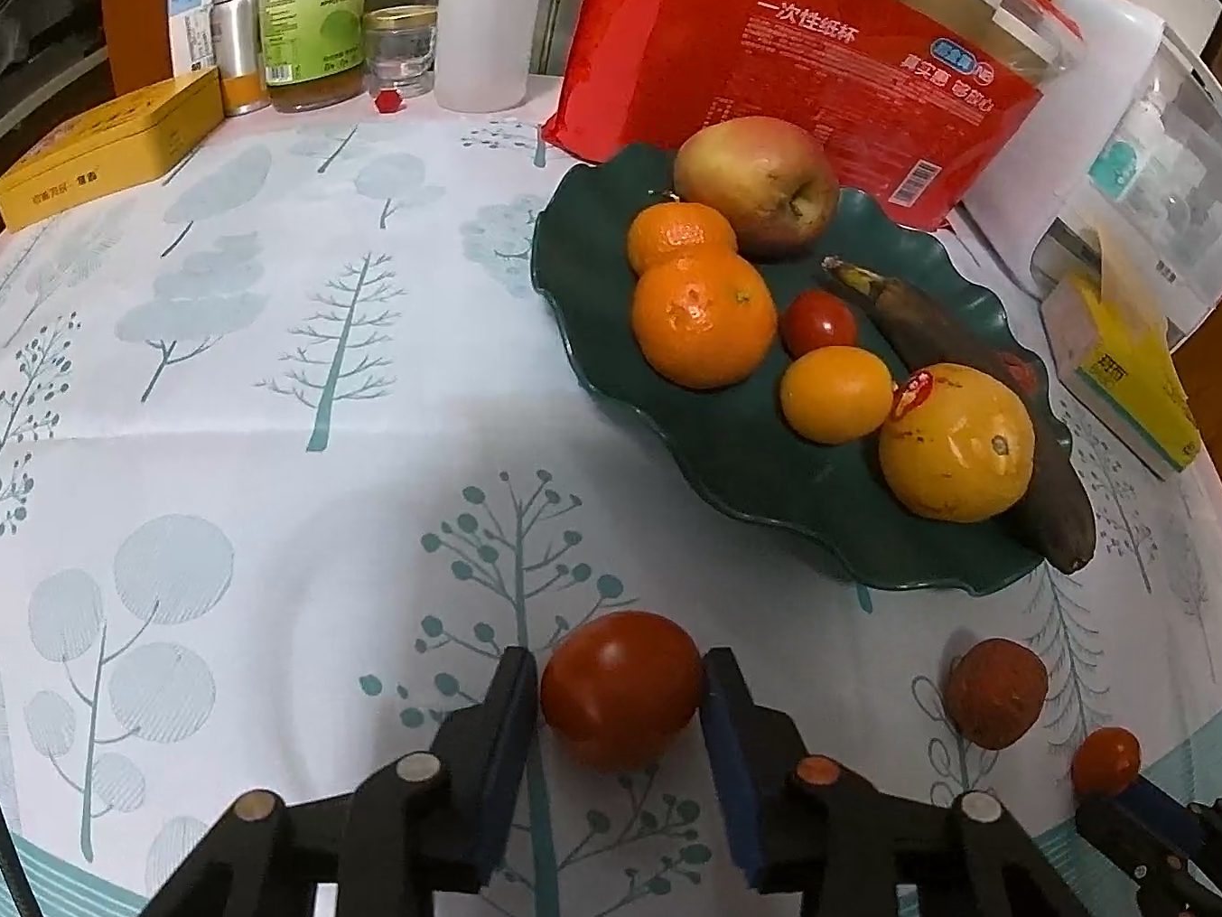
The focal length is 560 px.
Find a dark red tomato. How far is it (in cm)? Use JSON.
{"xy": [624, 680], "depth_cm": 10.8}
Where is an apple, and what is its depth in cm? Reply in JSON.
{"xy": [760, 171], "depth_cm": 17.5}
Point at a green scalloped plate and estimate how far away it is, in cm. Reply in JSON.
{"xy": [730, 440], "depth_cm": 16.4}
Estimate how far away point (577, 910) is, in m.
0.106
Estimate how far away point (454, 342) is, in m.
0.175
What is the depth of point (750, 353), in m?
0.155
